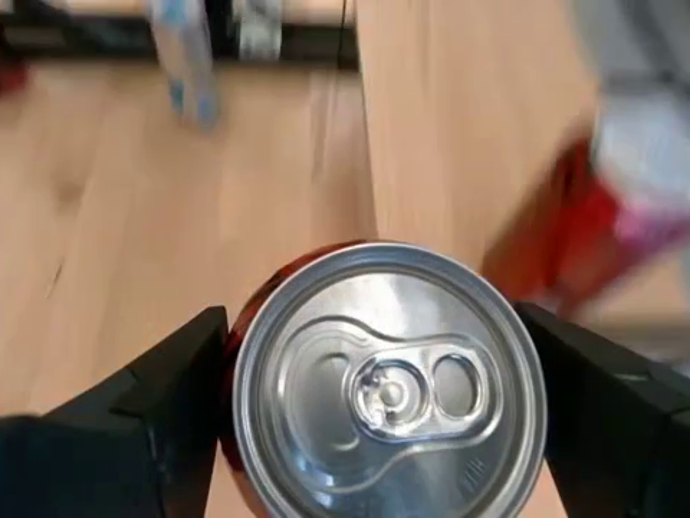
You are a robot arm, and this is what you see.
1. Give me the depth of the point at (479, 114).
36 cm.
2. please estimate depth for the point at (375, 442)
8 cm.
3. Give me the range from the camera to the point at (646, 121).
20 cm.
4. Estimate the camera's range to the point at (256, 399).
8 cm.
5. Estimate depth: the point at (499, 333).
9 cm.
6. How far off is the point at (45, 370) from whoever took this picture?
39 cm.
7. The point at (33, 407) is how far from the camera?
37 cm.
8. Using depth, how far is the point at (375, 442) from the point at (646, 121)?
19 cm.
